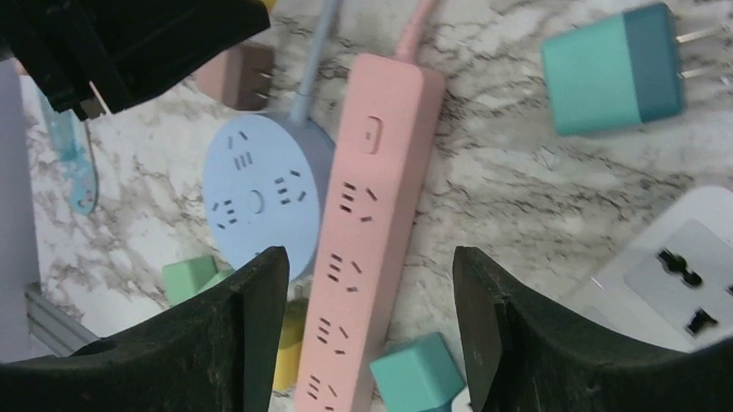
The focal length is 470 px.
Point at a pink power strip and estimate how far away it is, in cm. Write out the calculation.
Pixel: (364, 227)
Opposite edges: (332, 169), (420, 191)
Apparent size = √((420 - 332)² + (191 - 169)²) = 91 px
Real size ≈ 4.9 cm
Distance = focal length × real size / apparent size = 470 × 4.9 / 91 = 25.3 cm
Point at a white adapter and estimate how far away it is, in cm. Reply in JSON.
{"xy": [706, 281], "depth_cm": 16.2}
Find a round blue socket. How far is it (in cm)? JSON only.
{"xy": [255, 200], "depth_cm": 29.1}
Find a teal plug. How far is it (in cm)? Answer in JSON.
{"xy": [614, 71], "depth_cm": 17.1}
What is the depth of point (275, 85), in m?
0.31
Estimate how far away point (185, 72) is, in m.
0.21
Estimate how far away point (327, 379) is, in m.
0.28
